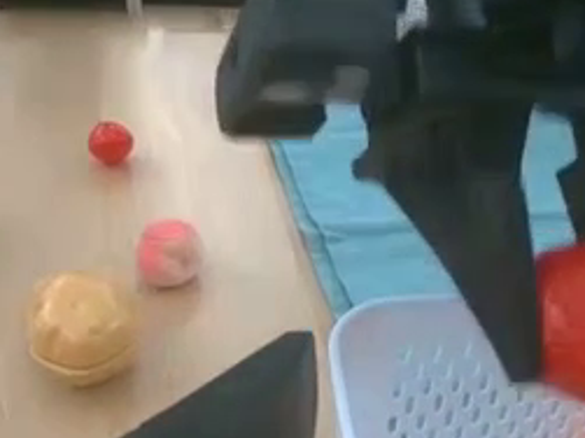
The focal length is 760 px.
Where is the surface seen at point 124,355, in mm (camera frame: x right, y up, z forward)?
(-66, -56, 320)

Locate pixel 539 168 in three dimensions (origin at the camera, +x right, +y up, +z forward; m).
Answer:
(0.162, 0.033, 0.479)

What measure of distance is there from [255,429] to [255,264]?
1.049ft

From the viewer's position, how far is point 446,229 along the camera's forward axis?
0.204 meters

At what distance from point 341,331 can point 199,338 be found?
133 millimetres

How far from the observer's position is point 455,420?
0.910 feet

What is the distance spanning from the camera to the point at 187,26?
2.110 ft

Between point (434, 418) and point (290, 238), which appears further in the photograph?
point (290, 238)

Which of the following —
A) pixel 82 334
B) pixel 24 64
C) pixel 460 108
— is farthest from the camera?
pixel 24 64

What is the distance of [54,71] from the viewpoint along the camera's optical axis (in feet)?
1.846

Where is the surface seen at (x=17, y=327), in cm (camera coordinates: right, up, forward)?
(-11.9, -4.9, 35.8)

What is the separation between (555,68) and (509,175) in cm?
3.2

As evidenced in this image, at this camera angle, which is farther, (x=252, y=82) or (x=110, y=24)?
(x=110, y=24)

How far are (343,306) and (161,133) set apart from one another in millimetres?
192

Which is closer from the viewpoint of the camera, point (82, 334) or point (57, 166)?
point (82, 334)

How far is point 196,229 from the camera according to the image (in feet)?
1.388

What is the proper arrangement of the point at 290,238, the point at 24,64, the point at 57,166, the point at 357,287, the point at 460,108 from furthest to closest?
the point at 24,64 > the point at 57,166 > the point at 290,238 > the point at 357,287 > the point at 460,108

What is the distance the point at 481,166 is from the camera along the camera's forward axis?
0.191 metres

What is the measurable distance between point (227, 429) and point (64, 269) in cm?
33.0

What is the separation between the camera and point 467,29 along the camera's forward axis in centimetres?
18.2

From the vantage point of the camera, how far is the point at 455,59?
0.594ft

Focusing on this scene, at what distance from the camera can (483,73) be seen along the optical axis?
0.183 metres

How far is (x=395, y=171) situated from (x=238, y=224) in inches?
8.92
